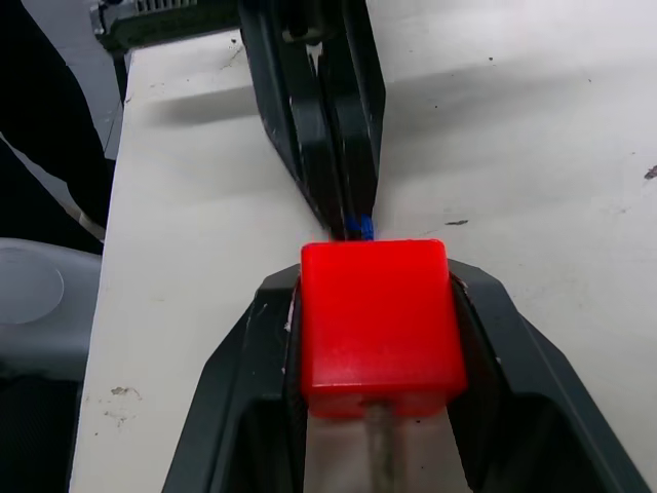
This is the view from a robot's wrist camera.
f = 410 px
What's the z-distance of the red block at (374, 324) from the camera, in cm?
7.3 cm
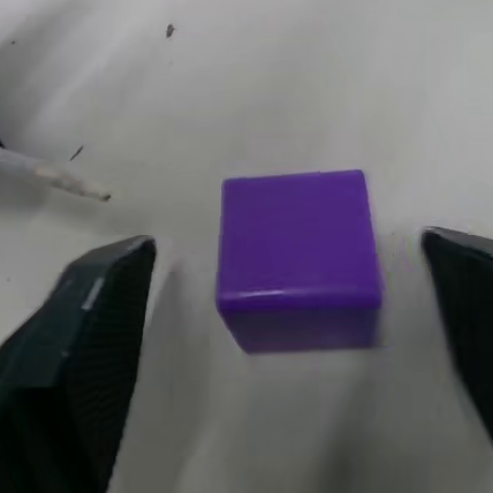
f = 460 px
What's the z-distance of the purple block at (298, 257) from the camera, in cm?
8.3 cm
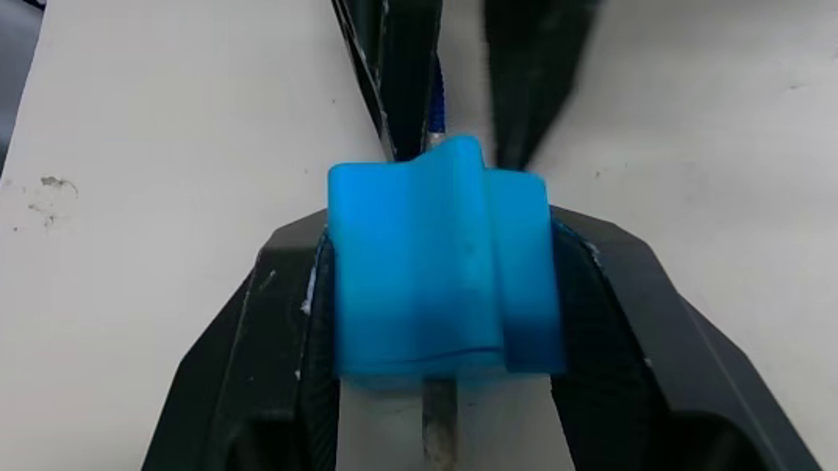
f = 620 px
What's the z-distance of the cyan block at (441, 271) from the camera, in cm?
7.5 cm
